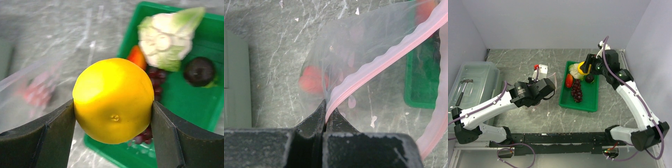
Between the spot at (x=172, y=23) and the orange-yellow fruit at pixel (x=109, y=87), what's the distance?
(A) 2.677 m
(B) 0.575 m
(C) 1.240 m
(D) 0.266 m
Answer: (D) 0.266 m
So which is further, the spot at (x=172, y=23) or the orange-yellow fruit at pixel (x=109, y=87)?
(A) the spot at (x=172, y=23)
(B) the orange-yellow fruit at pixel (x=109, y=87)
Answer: (A) the spot at (x=172, y=23)
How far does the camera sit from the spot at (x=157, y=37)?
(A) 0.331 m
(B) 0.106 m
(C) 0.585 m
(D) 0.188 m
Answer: (A) 0.331 m
